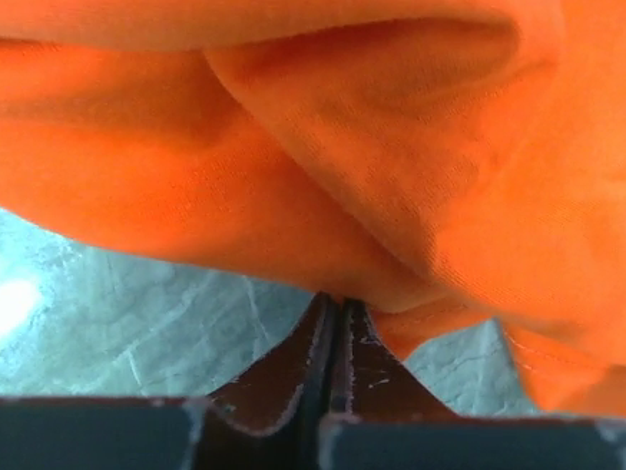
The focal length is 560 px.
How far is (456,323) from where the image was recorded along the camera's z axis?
0.152 m

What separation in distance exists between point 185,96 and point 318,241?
41mm

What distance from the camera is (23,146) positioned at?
10.8 cm

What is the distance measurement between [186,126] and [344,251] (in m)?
0.043

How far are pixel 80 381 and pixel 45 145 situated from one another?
62mm

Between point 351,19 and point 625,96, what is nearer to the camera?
point 351,19

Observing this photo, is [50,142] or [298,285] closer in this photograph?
[50,142]

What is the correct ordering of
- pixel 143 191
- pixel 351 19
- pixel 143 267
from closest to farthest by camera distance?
1. pixel 351 19
2. pixel 143 191
3. pixel 143 267

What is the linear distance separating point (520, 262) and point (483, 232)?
0.012 metres

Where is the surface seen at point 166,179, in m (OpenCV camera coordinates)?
(-0.029, -0.011, 0.114)

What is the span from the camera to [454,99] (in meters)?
0.106

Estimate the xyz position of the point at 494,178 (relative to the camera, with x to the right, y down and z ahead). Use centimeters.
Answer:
(4.0, -1.2, 11.9)

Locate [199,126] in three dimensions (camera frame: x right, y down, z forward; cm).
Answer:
(-2.2, -2.1, 11.4)

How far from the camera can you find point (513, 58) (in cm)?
9.9

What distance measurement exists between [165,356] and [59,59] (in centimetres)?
7.6

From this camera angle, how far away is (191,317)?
0.472 ft

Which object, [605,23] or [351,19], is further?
[605,23]

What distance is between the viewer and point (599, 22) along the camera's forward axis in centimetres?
12.3

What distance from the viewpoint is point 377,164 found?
109 millimetres

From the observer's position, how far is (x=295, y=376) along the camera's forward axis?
0.089 metres

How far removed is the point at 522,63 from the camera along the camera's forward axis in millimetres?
102

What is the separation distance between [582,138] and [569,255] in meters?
0.028

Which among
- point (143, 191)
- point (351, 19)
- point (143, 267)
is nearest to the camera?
point (351, 19)
